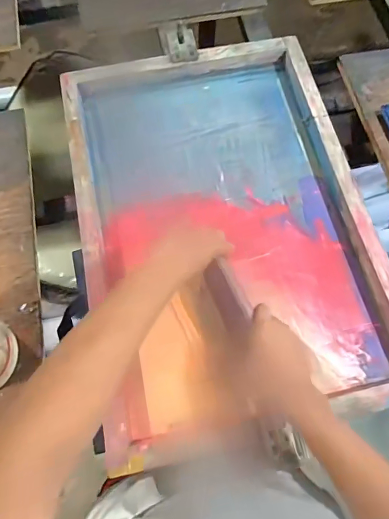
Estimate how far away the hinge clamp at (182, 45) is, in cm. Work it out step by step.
Edges: (182, 23), (182, 61)
True span ≈ 7.4 cm
Span in pixels = 61 - 23 = 38 px
Focal length ≈ 390 px
Depth = focal length · true span / span in pixels = 390 · 7.4 / 38 = 75.9 cm
